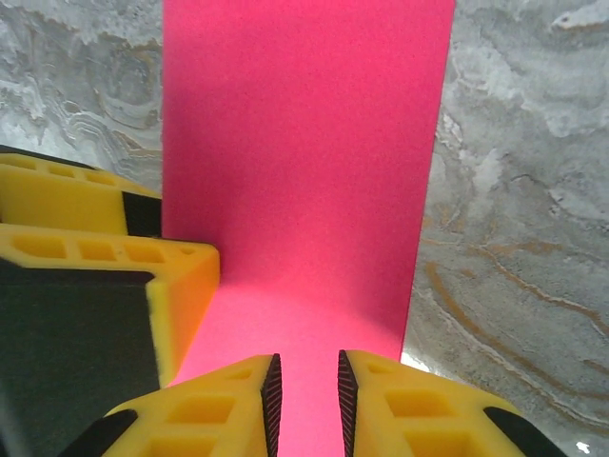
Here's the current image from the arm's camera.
Do you think point [174, 179] or point [408, 109] is closer to the camera? Tell me briefly.
point [408, 109]
How far does point [425, 410] lie from the point of view of this shot (cm)? Tell me briefly.
Roughly 7.2 cm.
Along the viewing direction, how far away is point [28, 66] (cm)? Tell me briefly.
20.6 cm from the camera.
How far off is point [174, 179] from point [568, 118] (cm)? Tell me briefly.
11.4 cm
How far is it from point [408, 109] over to point [28, 66] (cm)? Answer in a sentence.
They're about 22.1 cm apart.
